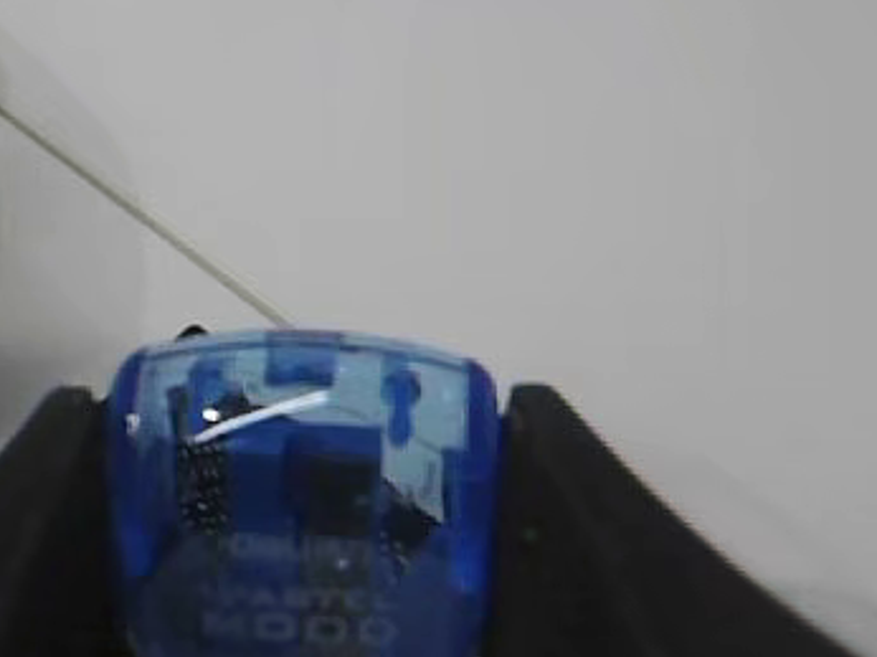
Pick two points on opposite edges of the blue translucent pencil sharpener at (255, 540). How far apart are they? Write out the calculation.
Real span ≈ 3.3 cm
Opposite edges: (116, 534), (491, 552)
Span in pixels = √((491 − 116)² + (552 − 534)²) = 375 px
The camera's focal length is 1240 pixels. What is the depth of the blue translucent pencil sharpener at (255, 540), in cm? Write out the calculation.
Depth = focal length × real span ÷ span in pixels = 1240 × 3.3 ÷ 375 = 10.9 cm
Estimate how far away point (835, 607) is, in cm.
31.3
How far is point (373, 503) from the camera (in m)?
0.107
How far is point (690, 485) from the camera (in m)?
0.329
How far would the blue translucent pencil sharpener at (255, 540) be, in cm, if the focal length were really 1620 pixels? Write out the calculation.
Depth = focal length × real span ÷ span in pixels = 1620 × 3.3 ÷ 375 = 14.3 cm
